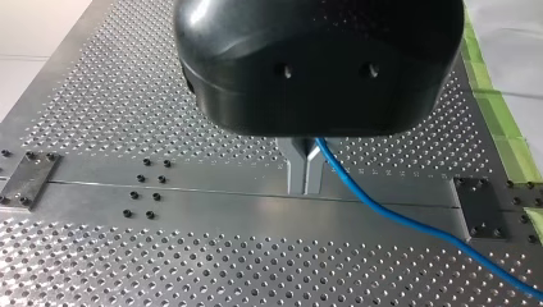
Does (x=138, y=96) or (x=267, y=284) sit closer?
(x=267, y=284)

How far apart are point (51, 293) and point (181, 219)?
0.17 m

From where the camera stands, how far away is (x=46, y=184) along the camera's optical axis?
54.5 cm

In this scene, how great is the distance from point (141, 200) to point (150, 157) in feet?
0.25

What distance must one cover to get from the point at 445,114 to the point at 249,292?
44.3 centimetres

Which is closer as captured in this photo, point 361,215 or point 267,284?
point 267,284

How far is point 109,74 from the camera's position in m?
0.71

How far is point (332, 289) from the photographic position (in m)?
0.46

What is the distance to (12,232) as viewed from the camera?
496mm

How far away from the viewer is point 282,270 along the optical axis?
1.553 ft

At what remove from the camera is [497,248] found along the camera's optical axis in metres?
0.49

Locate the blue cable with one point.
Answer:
(384, 211)

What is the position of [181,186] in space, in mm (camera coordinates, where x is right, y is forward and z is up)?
(-134, 549, -29)

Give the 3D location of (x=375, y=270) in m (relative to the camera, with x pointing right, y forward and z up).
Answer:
(0.121, 0.473, -0.127)

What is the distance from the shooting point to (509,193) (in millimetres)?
551

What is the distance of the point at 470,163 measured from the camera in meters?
0.59

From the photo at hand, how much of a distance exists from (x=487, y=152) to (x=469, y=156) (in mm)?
31

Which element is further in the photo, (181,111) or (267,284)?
(181,111)
